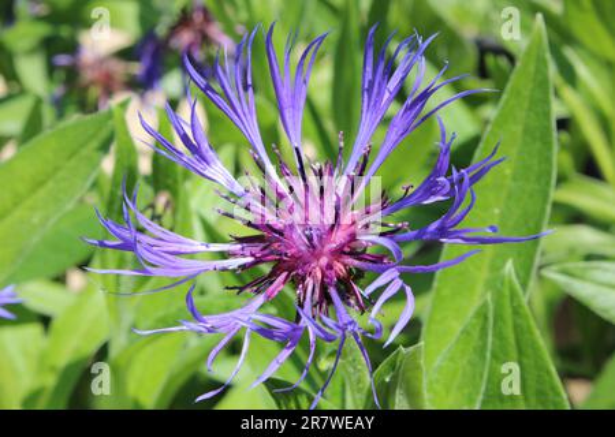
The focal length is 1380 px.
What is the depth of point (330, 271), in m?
0.174
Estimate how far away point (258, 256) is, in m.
0.179
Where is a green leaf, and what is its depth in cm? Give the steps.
Location: (502, 201)
Endpoints: (439, 389), (543, 23)
Apparent size = √((543 - 439)² + (389 - 23)²) = 380 px
Real size ≈ 5.8 cm
Distance from the camera = focal length × real size / apparent size = 1380 × 5.8 / 380 = 21.1 cm
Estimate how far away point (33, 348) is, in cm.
25.5
